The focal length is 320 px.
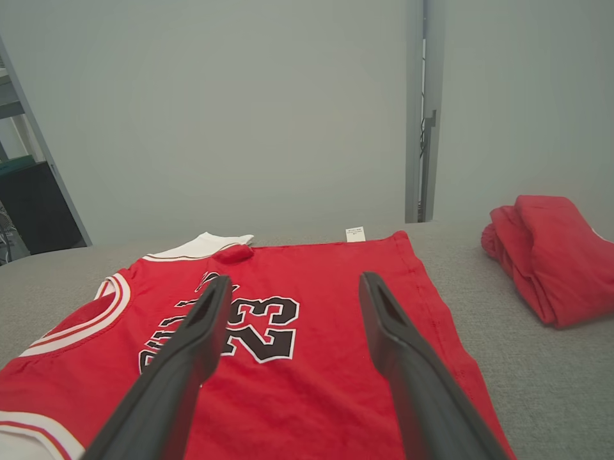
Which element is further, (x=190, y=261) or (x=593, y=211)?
(x=593, y=211)

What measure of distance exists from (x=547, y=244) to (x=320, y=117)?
559 mm

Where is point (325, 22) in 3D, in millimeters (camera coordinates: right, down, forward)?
(37, -420, 672)

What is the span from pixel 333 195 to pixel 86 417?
674 millimetres

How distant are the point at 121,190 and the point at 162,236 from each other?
0.165 meters

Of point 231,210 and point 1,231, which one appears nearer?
point 231,210

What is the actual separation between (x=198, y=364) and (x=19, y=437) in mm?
268

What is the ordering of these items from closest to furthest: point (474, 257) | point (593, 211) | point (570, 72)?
point (474, 257) → point (570, 72) → point (593, 211)

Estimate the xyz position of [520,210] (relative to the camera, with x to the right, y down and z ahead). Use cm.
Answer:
(21.9, -2.0, 33.3)

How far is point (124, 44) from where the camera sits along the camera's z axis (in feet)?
2.356

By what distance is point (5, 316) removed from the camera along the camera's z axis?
371 mm

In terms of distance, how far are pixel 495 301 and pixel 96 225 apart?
3.410ft

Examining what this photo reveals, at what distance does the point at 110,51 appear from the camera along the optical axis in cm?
72.6

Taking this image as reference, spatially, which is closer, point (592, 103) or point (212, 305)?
point (212, 305)

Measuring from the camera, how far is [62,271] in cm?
48.5

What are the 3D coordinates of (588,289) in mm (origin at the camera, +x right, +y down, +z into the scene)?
(229, 48, 258)

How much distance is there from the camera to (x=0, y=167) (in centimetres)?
123.4

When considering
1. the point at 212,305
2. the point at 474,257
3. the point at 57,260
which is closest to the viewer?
the point at 212,305

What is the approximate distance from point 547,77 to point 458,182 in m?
0.252

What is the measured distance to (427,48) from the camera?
674mm

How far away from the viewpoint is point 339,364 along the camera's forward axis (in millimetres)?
243

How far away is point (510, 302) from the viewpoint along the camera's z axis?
29.7cm

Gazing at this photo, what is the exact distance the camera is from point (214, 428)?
206mm
